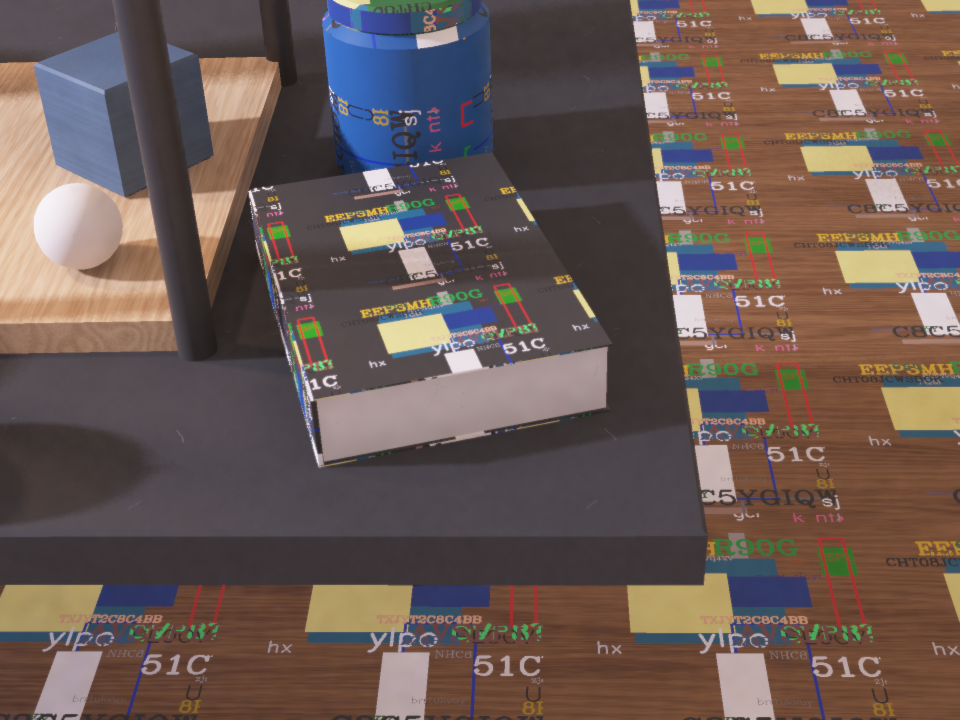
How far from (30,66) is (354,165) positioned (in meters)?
0.26

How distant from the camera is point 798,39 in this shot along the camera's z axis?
270.7 cm

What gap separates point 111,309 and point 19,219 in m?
0.11

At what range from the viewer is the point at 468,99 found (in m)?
0.75

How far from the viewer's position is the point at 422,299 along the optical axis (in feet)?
2.05

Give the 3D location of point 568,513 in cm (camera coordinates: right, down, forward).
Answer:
(3.5, 6.0, 55.7)

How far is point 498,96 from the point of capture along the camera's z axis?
878 millimetres

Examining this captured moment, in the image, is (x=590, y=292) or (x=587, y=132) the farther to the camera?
(x=587, y=132)

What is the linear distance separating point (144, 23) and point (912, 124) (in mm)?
2044

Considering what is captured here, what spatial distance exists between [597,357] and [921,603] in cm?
100.5

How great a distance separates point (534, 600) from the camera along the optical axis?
149.9cm

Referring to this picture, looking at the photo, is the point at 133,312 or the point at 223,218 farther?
the point at 223,218

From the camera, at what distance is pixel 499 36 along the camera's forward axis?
3.140 feet

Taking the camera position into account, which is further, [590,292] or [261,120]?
[261,120]

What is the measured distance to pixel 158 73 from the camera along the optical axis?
0.57 meters

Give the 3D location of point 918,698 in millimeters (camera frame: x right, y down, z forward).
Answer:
(424, 328, 1373)

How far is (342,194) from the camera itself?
27.78 inches
